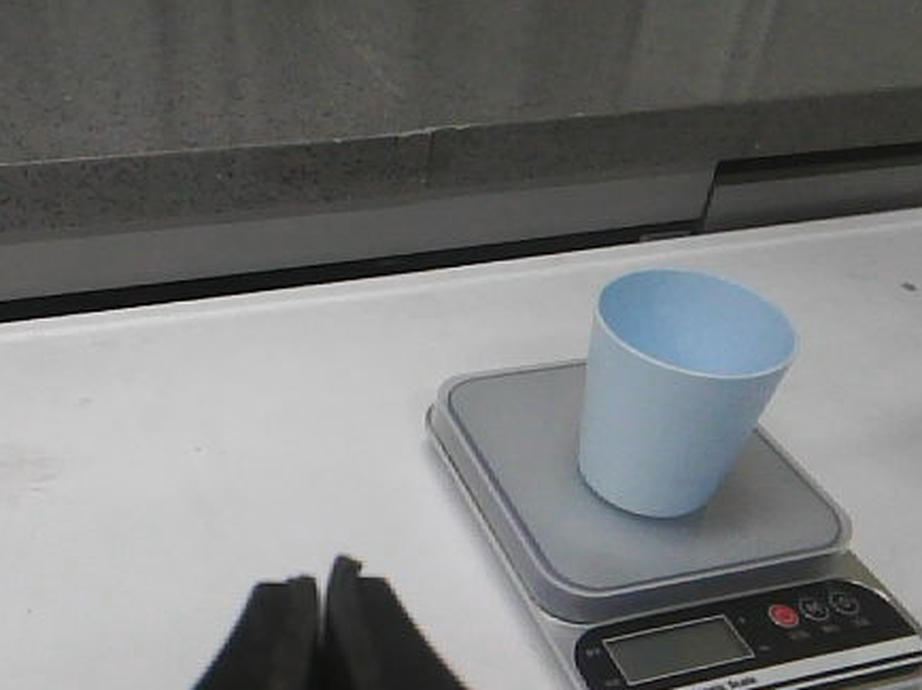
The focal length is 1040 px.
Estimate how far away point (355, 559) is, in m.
0.457
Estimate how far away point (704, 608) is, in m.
0.419
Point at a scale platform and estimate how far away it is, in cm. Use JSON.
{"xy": [729, 614], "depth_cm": 41.6}
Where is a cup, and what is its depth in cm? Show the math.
Location: (678, 338)
Opposite edges: (608, 502), (719, 279)
Size in pixels = √((719 - 608)² + (502 - 279)²) = 249 px
Real size ≈ 10.2 cm
Distance from the camera = focal length · real size / size in pixels = 1040 · 10.2 / 249 = 42.6 cm
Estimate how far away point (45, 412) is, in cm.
53.0
